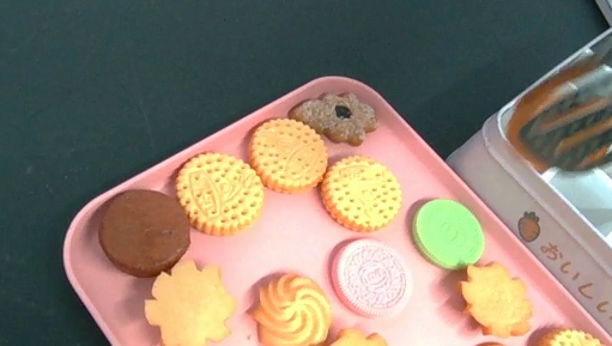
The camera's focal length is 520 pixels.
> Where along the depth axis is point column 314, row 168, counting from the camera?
30.2 centimeters
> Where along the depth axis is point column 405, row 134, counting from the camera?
33.9 centimeters
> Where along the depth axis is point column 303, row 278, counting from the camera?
26.8 centimeters
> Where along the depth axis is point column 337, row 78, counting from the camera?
34.2 centimeters
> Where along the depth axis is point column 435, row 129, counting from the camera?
36.2 centimeters
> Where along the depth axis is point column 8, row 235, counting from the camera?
24.3 centimeters
